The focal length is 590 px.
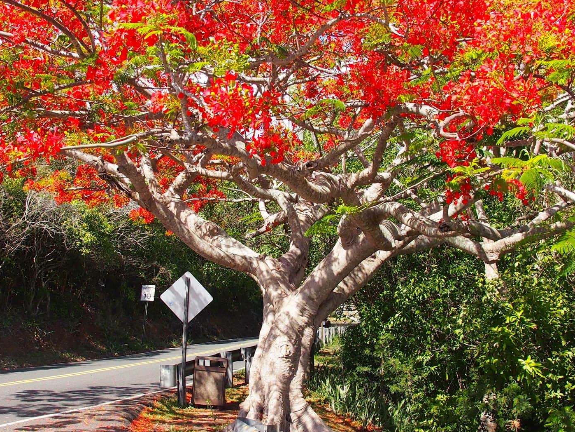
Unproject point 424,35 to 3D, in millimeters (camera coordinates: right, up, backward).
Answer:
(1581, 2078, -6751)

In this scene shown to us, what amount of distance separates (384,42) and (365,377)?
26.1 feet

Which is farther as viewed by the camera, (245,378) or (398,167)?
(245,378)

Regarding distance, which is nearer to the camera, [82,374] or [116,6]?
[116,6]

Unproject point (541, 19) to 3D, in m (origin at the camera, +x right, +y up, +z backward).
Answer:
(2.49, 1.92, -5.74)

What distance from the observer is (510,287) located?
7.80 m

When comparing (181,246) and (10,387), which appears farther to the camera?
(181,246)

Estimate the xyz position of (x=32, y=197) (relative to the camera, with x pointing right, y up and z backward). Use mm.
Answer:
(-7528, 563, -17479)

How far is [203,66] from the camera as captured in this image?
21.1 feet

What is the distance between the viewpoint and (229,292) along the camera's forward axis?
29.6 metres

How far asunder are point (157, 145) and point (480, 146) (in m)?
4.35

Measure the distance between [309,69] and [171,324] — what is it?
18351 millimetres

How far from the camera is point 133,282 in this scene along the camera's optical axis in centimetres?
2358

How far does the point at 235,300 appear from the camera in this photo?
3057 cm

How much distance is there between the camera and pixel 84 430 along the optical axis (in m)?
8.24

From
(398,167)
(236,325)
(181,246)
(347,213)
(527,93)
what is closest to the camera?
(527,93)

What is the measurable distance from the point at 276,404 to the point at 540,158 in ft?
17.1

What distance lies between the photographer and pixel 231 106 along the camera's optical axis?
5848mm

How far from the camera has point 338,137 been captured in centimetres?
979

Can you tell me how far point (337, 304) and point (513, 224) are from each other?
2.77m

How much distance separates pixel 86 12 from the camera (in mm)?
7356

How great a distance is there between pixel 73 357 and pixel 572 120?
52.9 feet

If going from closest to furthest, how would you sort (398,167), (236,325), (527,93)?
(527,93) → (398,167) → (236,325)
